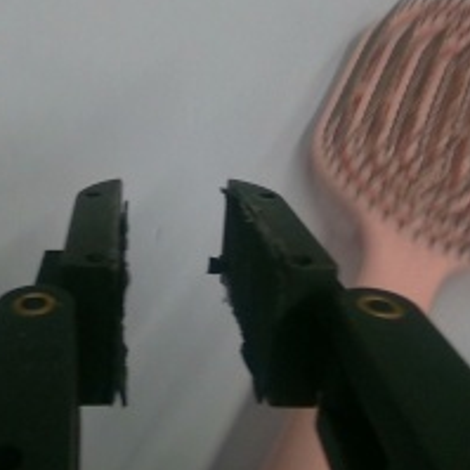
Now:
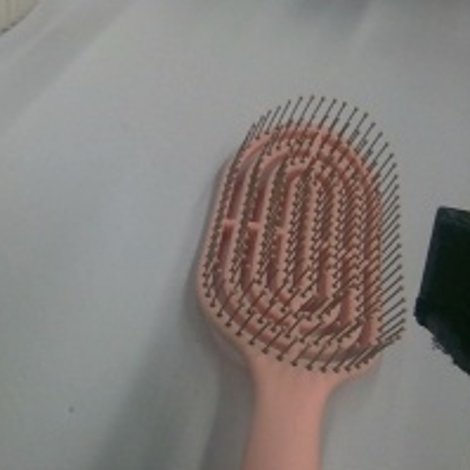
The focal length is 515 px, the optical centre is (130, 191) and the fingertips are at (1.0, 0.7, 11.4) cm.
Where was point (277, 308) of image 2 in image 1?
[402, 182]
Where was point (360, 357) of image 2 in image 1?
out of view
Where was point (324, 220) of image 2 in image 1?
out of view
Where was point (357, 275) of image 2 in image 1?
out of view
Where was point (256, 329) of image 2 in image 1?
[375, 197]
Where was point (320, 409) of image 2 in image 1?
[434, 286]
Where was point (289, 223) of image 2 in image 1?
[429, 103]
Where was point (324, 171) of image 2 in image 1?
out of view
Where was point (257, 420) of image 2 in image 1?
[362, 282]
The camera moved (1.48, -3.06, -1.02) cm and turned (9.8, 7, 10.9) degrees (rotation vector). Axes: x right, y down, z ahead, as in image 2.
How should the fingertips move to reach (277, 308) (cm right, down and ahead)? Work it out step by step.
Same point in image 1: (402, 182)
Lens distortion: small
Without the rotation = (402, 182) rotated by (-9.8, -7, -10.9) degrees = (329, 225)
Disparity in y = 225 - 308 = -83 px
Pixels from centre = 225 - 191 = 34 px
Depth = (focal length · move down - pixels from centre · move ahead) / disparity = (515 · (-3.06) - 34 · (-1.02)) / (-83) = (-1575.9 - (-34.68)) / (-83) = -1541.22 / (-83) = 18.6 cm
Right of the camera = (x - centre x) · depth / focal length = (277 - 130) · 18.6 / 515 = 5.3 cm
Down from the camera = (y - centre y) · depth / focal length = (308 - 191) · 18.6 / 515 = 4.2 cm
From the fingertips = (right, down, depth) - fingertips = (5.3, 4.2, 18.6) - (1.0, 0.7, 11.4) = (4.3, 3.5, 7.2) cm
Would the fingertips close on that exact spot? no
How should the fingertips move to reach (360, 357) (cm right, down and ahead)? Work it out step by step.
Same point in image 1: out of view, so can't triangulate
Depth by eye ≈ 17.1 cm
Right of the camera = (x - centre x) · depth / focal length = (360 - 130) · 17.1 / 515 = 7.6 cm
Down from the camera = (y - centre y) · depth / focal length = (357 - 191) · 17.1 / 515 = 5.5 cm
From the fingertips = (right, down, depth) - fingertips = (7.6, 5.5, 17.1) - (1.0, 0.7, 11.4) = (6.6, 4.8, 5.7) cm
Would the fingertips close on that exact spot? no
